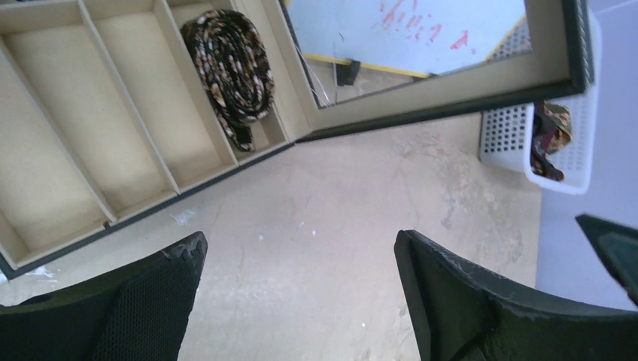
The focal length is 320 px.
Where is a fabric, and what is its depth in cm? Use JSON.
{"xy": [222, 39], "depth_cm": 29.4}
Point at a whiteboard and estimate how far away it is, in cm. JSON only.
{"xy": [408, 37], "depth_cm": 40.2}
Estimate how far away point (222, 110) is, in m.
0.28
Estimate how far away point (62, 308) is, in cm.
6.7
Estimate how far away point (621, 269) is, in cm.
29.8
